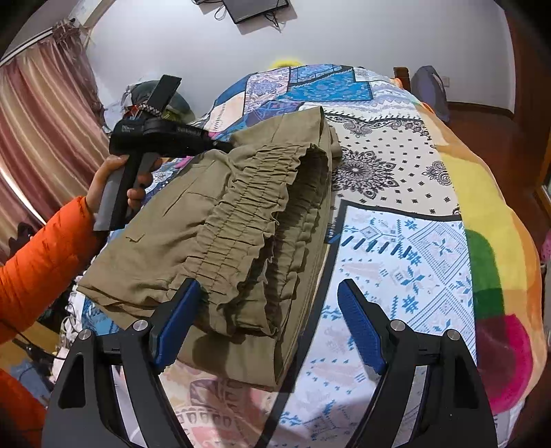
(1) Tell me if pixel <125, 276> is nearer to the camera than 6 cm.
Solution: no
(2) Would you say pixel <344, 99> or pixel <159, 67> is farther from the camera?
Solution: pixel <159, 67>
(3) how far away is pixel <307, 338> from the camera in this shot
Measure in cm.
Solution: 12.1
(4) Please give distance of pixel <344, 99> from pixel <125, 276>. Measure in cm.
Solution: 49.4
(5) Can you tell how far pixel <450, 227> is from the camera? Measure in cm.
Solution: 14.6
